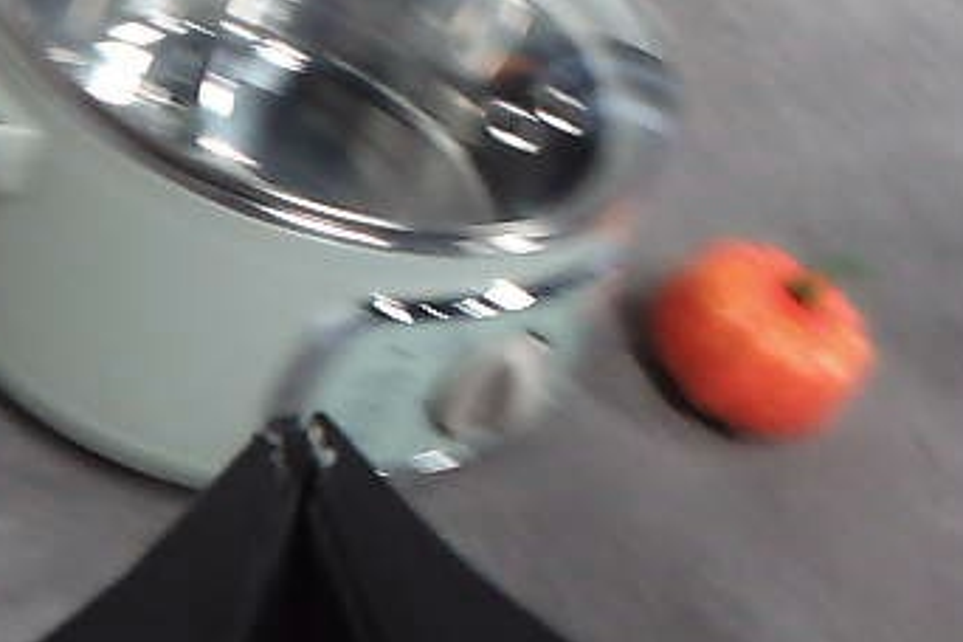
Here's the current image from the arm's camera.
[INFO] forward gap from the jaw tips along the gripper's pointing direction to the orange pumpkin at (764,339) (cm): 33
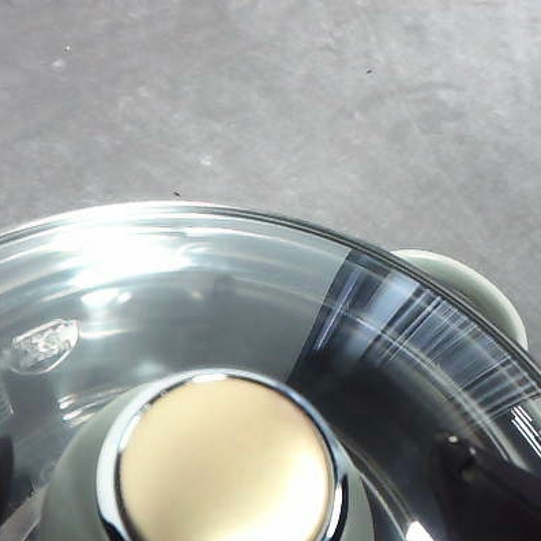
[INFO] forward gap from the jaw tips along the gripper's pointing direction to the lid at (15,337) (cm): 7
